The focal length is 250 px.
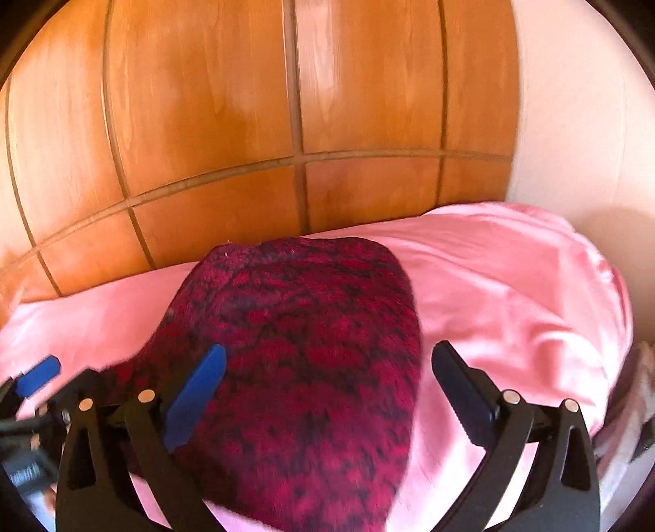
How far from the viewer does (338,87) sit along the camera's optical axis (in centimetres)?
45.0

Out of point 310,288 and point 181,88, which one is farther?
point 181,88

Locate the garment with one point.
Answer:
(306, 347)

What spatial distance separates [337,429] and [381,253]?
0.188 meters

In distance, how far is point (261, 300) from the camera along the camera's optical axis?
0.187m

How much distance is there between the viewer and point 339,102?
1.555 ft

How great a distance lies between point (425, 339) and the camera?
0.287m

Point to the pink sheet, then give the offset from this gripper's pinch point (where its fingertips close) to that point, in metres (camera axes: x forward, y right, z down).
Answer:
(512, 287), offset (0.220, 0.320, -0.018)

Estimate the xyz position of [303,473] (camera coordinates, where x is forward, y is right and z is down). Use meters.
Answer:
(0.097, -0.011, 0.097)

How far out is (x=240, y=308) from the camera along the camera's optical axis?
0.598ft

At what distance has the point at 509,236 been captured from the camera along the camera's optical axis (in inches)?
18.62

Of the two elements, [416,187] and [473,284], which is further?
[416,187]

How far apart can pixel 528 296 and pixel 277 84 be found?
0.631 m

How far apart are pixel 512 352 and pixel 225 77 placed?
27.01 inches

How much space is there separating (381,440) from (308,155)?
566 mm

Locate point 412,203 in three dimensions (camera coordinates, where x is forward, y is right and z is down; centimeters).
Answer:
(70.2, 25.8, -21.8)

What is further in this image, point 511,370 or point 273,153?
point 273,153

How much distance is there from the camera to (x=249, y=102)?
422 millimetres

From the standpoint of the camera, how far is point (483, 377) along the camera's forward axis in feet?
0.253
